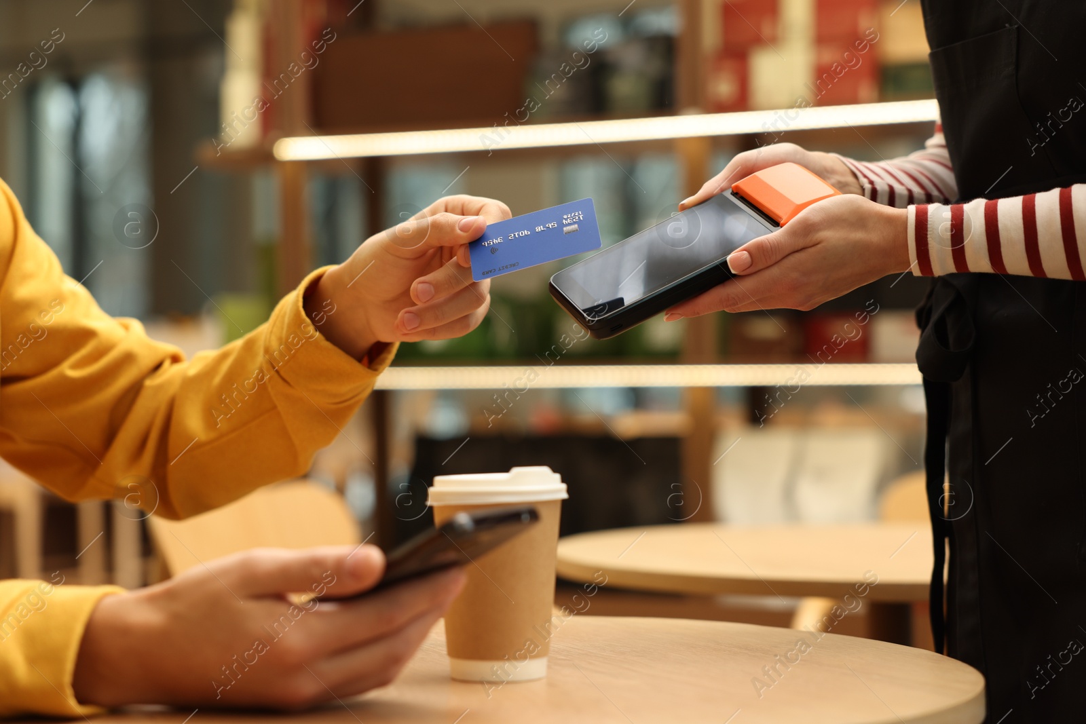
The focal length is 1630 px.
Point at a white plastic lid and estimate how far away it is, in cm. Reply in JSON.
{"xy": [499, 488], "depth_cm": 95.4}
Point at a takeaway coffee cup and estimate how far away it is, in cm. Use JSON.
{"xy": [503, 577], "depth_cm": 96.5}
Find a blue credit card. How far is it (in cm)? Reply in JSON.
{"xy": [535, 239], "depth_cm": 113.3}
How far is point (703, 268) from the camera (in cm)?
112.4
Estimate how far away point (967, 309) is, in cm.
117.5
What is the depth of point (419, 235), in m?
1.170
